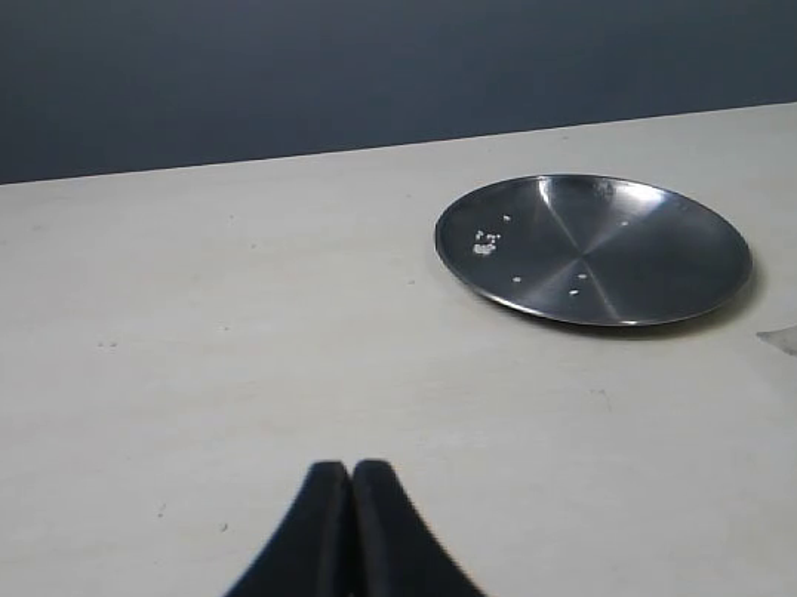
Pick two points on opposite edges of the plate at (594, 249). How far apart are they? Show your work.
Real size: about 19.7 cm
Edges: (437, 251), (750, 251)
Apparent size = 750 - 437 = 313 px
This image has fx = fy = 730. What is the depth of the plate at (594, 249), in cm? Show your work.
Distance from the camera = focal length * real size / apparent size = 730 * 19.7 / 313 = 45.9 cm
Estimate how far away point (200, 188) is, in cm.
61.1
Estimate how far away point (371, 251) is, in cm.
51.7
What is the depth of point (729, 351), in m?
0.411
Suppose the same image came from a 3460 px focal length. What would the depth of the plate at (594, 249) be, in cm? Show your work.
Distance from the camera = focal length * real size / apparent size = 3460 * 19.7 / 313 = 217.8 cm
